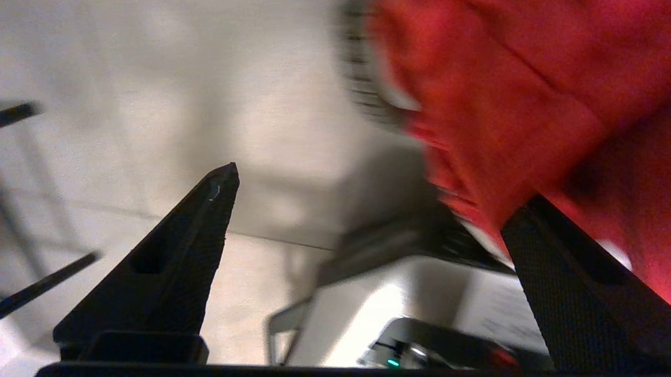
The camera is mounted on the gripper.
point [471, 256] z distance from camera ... 343 mm.
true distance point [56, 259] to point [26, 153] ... 367 mm.
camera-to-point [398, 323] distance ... 398 mm.
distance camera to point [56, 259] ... 996 mm.
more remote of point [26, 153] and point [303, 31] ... Point [26, 153].
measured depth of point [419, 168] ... 567 mm.
